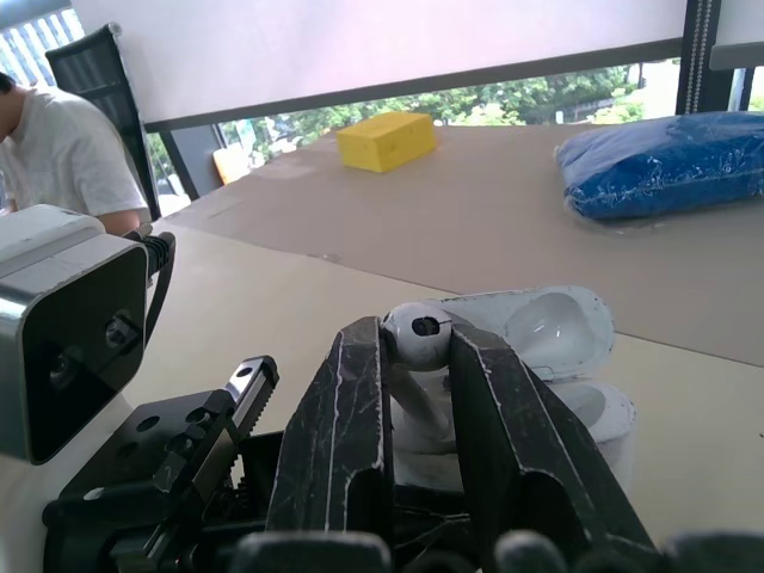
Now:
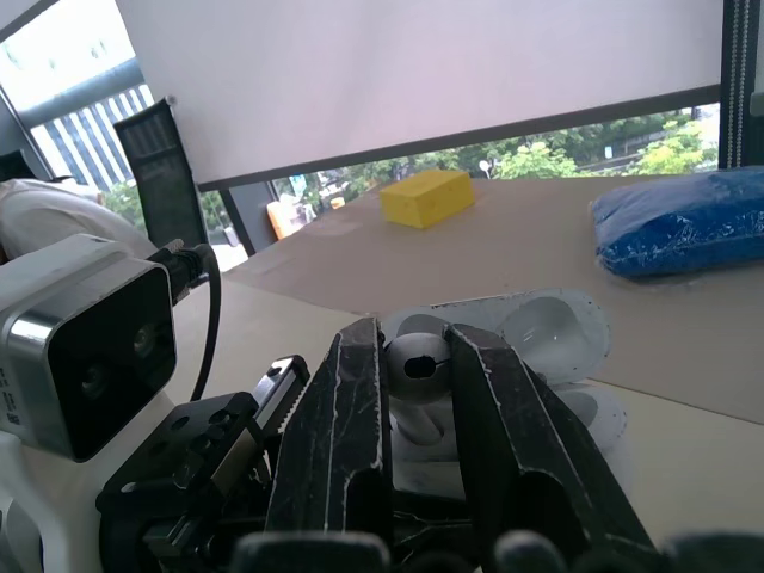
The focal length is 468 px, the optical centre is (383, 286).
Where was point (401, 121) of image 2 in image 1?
[358, 63]
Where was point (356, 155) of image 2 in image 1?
[310, 99]
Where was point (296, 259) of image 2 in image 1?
[247, 203]
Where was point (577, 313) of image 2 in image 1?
moved
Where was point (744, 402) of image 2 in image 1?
[710, 337]
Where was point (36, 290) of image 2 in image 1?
on the gripper
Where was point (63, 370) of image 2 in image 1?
on the gripper
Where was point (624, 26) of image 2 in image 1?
out of view
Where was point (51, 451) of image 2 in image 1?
on the gripper
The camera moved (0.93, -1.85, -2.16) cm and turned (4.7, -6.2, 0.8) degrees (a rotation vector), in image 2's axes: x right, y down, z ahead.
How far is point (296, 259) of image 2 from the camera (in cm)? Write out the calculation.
In image 1: (247, 203)
Lens distortion: small
Corrected for the turn = (247, 203) rotated by (-4.7, 6.2, -0.8) degrees = (301, 245)
Parallax in y = 245 - 259 = -14 px
Pixels from centre = 245 - 286 = -41 px
Depth = (focal length * move down - pixels from centre * move ahead) / parallax = (468 * (-1.85) - (-41) * (-2.16)) / (-14) = (-865.8 - 88.56) / (-14) = -954.36 / (-14) = 68.2 cm
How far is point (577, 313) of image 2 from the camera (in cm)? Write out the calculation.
In image 1: it moved, so can't triangulate
Depth by eye: about 10.4 cm
